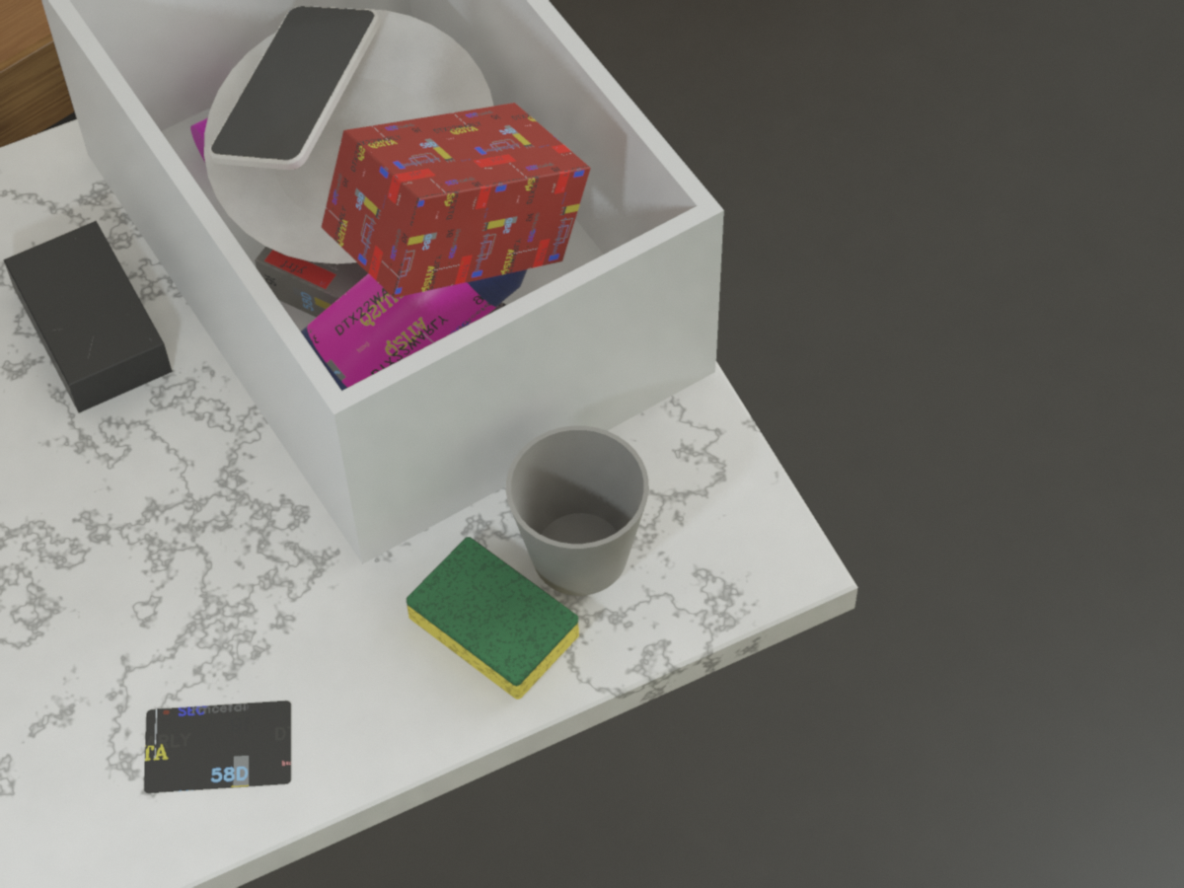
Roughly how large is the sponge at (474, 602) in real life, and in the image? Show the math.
True size ~ 9.3 cm
Edge pixels: (432, 570), (553, 662)
Size in the image = sqrt((553 - 432)**2 + (662 - 570)**2) = 152 px
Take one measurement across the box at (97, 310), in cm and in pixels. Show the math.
True size ~ 6.7 cm
Edge pixels: (40, 340), (135, 291)
Size in the image = sqrt((135 - 40)**2 + (340 - 291)**2) = 107 px
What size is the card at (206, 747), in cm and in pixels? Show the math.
True size ~ 8.6 cm
Edge pixels: (145, 751), (291, 742)
Size in the image = sqrt((291 - 145)**2 + (751 - 742)**2) = 146 px
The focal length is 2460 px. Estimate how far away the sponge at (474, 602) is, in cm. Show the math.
Distance = focal length * true size / size in the image = 2460 * 9.3 / 152 = 150.5 cm
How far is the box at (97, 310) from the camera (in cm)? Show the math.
Distance = focal length * true size / size in the image = 2460 * 6.7 / 107 = 154.0 cm
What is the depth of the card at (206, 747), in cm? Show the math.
Distance = focal length * true size / size in the image = 2460 * 8.6 / 146 = 144.9 cm
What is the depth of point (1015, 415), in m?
2.59
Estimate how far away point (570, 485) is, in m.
1.50
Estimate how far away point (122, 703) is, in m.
1.46
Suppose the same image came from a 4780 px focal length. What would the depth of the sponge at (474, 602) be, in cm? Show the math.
Distance = focal length * true size / size in the image = 4780 * 9.3 / 152 = 292.5 cm
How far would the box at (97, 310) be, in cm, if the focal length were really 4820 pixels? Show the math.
Distance = focal length * true size / size in the image = 4820 * 6.7 / 107 = 301.8 cm
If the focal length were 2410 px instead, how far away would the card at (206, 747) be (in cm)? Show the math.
Distance = focal length * true size / size in the image = 2410 * 8.6 / 146 = 142.0 cm
